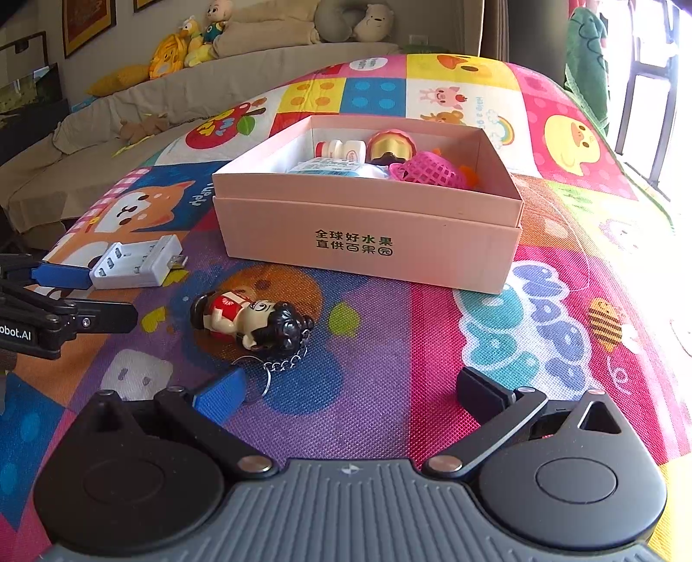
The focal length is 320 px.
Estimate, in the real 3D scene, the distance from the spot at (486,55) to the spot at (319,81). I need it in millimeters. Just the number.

501

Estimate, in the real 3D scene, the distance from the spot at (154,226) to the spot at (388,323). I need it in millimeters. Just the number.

264

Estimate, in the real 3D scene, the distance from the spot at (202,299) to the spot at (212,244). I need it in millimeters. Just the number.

103

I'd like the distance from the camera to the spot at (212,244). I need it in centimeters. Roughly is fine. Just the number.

26

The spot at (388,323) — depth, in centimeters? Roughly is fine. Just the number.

19

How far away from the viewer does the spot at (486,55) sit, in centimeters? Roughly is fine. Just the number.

61

